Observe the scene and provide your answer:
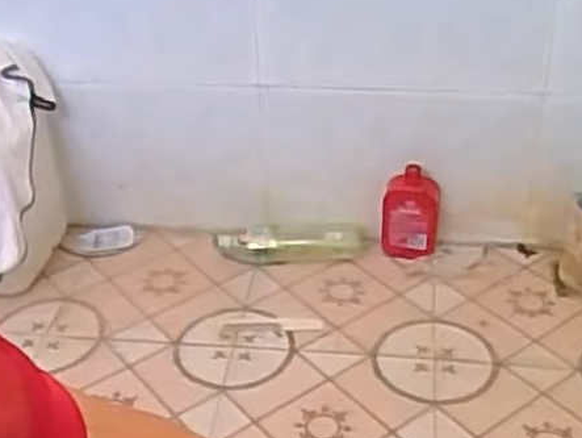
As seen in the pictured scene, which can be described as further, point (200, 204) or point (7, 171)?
point (200, 204)

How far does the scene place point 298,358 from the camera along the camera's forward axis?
126.9 cm

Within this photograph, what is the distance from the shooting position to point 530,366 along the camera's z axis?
124.1 cm

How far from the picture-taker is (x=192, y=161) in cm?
147.6

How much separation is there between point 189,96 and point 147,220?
236 millimetres

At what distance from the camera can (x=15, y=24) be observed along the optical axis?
4.550ft

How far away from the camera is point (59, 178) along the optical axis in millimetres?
1487

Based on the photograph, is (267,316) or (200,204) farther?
(200,204)

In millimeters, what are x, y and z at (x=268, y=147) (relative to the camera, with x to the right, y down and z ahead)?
(-37, -116, 1452)

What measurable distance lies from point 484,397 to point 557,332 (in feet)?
0.58

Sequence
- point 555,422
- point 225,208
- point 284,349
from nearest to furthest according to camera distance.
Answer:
point 555,422
point 284,349
point 225,208

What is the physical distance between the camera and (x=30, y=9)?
1.36 m

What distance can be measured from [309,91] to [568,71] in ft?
1.28

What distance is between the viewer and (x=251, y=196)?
4.859 ft

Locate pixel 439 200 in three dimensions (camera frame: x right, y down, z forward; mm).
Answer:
(237, -29, 1405)

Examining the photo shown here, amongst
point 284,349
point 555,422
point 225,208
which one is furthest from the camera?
point 225,208

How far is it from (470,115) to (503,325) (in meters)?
0.33

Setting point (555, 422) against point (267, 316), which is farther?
point (267, 316)

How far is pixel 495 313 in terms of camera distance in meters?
1.33

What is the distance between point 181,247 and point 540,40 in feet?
2.18

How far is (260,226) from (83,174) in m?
0.31

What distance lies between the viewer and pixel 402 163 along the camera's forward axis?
1.42m

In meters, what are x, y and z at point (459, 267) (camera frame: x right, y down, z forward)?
(0.271, 0.079, 1.417)
